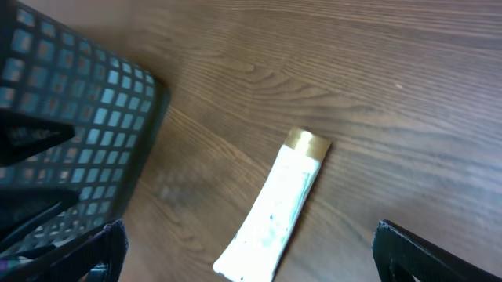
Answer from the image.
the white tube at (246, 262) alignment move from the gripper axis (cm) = left: 0.3 / down: 19.2
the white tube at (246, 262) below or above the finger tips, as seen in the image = below
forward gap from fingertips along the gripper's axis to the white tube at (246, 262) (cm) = 14.6
